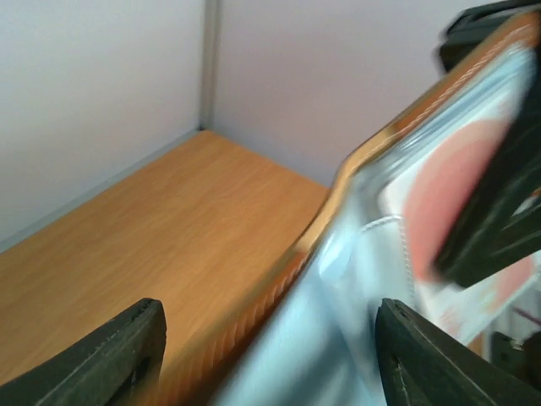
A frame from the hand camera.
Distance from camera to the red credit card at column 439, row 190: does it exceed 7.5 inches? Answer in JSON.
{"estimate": false}

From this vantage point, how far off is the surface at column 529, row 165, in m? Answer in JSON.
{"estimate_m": 0.091}

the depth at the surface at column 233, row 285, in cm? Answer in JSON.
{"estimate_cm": 52.6}

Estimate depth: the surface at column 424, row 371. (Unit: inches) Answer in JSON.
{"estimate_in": 2.8}

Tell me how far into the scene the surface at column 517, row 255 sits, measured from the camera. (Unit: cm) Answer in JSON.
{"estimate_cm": 10.4}

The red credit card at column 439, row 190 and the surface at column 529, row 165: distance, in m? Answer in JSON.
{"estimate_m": 0.025}

